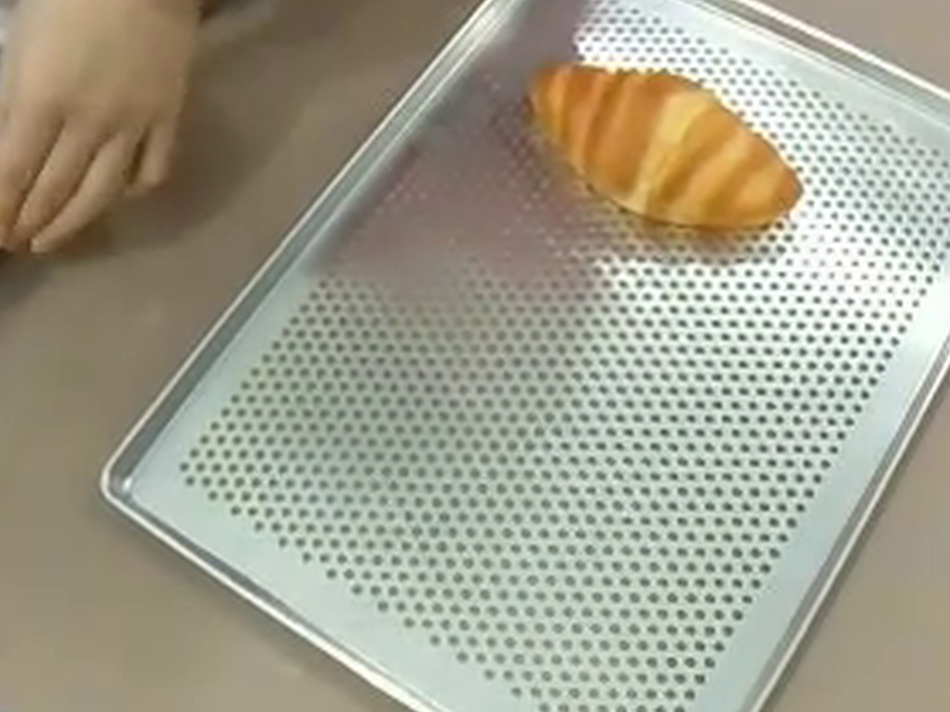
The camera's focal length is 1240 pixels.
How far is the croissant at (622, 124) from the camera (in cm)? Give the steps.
Real span ≈ 14.1 cm
Opposite edges: (536, 75), (782, 215)
Span in the image = √((782 - 536)² + (215 - 75)²) = 283 px
Distance = focal length · real span / span in the image = 1240 · 14.1 / 283 = 61.8 cm
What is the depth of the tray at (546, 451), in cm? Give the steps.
Real span ≈ 30.6 cm
Opposite edges: (336, 183), (867, 516)
Span in the image = √((867 - 336)² + (516 - 183)²) = 627 px
Distance = focal length · real span / span in the image = 1240 · 30.6 / 627 = 60.5 cm
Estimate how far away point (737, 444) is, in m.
0.550
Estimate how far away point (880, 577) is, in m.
0.522
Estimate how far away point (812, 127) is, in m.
0.613
